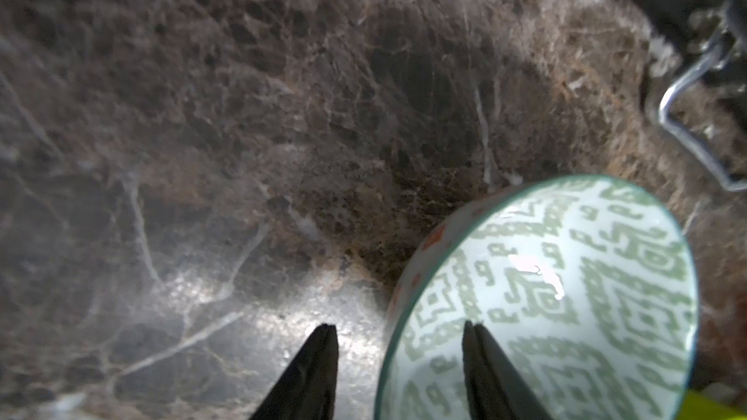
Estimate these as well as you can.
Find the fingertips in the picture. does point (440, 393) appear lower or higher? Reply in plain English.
In the picture, point (440, 393) appears lower than the fingertips.
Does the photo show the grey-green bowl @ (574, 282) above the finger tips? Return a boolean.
True.
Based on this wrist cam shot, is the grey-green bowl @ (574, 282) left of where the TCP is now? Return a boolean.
False
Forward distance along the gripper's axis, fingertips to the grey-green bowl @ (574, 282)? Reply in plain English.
The approach depth from the fingertips to the grey-green bowl @ (574, 282) is about 3.1 centimeters.
